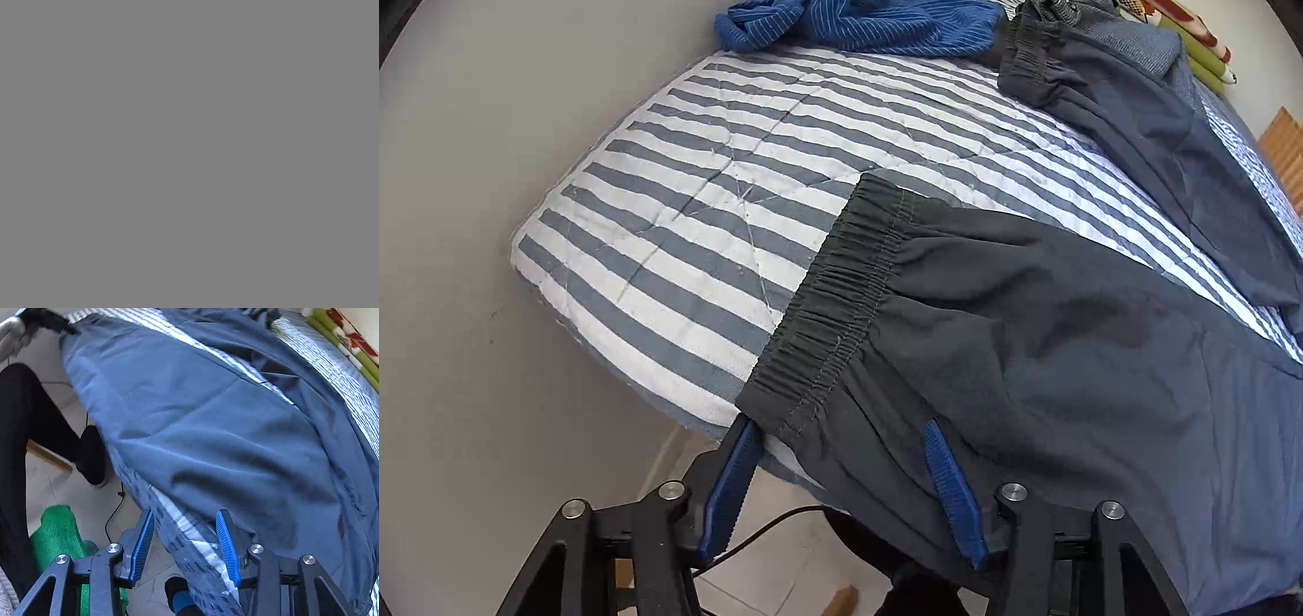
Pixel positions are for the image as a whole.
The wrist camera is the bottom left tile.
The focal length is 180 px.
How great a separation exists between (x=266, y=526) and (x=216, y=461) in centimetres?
8.6

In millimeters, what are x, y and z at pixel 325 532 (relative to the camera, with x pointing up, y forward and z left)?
(-90, 171, -179)

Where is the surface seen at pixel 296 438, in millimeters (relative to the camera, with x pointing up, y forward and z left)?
(33, 215, -147)

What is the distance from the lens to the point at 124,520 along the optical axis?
0.581 meters

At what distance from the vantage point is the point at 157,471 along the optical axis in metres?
0.167

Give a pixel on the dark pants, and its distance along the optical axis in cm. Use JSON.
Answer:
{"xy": [213, 429], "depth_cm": 19.0}

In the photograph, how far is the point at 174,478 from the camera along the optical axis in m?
0.163

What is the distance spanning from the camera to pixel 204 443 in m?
0.183

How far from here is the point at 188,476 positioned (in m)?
0.163

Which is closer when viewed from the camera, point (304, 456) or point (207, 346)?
point (304, 456)

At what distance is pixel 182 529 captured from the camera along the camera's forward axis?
0.507 feet

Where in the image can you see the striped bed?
(198,560)

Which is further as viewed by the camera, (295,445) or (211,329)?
(211,329)

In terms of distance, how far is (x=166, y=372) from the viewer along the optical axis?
9.17 inches

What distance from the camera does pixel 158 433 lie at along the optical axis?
0.188 metres

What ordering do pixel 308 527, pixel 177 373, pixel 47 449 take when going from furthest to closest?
pixel 47 449
pixel 177 373
pixel 308 527

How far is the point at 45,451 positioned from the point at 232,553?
2.123 feet

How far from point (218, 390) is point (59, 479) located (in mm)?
703

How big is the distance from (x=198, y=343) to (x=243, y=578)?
383 mm
